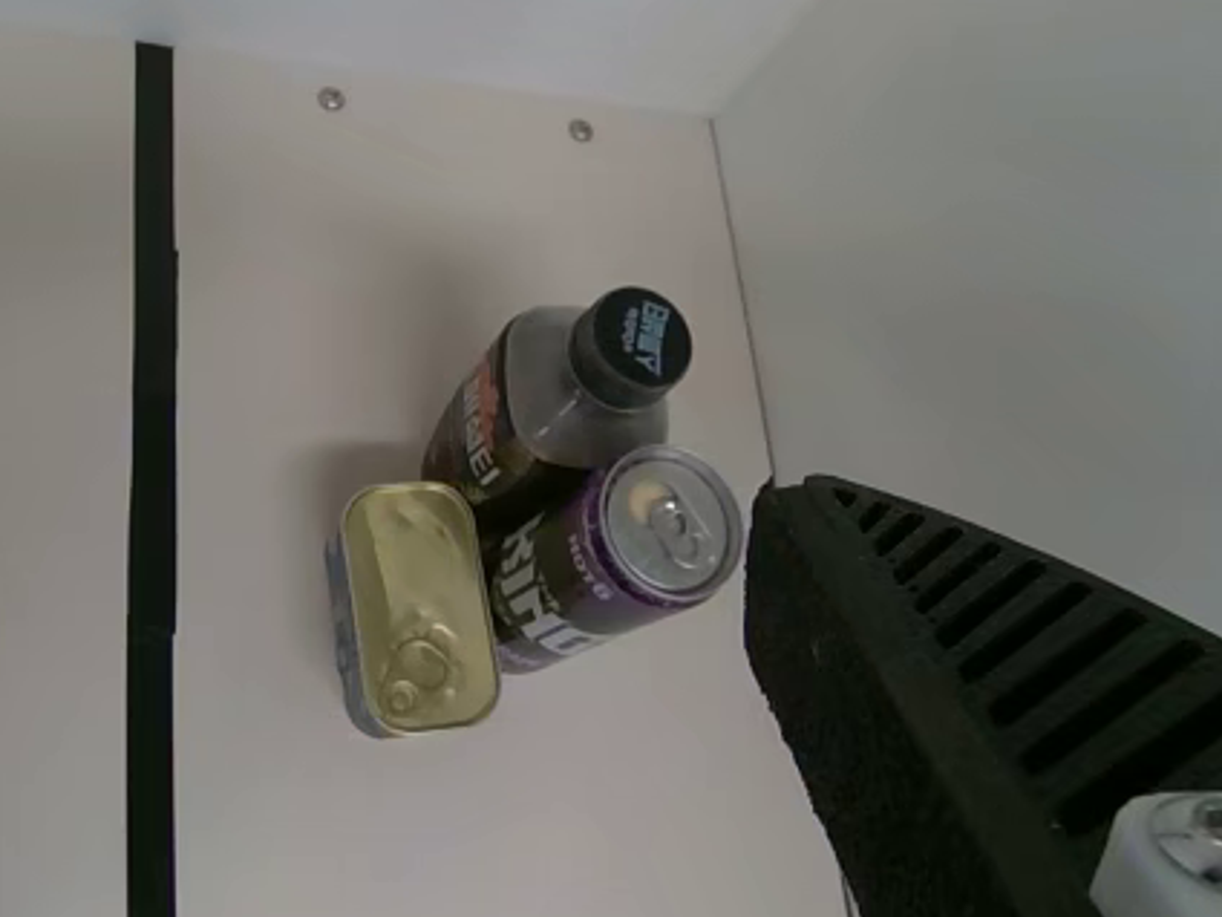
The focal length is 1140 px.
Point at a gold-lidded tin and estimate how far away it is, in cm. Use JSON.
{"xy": [407, 607], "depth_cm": 45.0}
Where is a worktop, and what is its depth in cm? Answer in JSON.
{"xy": [474, 904], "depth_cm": 46.5}
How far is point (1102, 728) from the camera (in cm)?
7.6
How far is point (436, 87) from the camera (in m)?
0.603
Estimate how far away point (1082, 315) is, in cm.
41.2
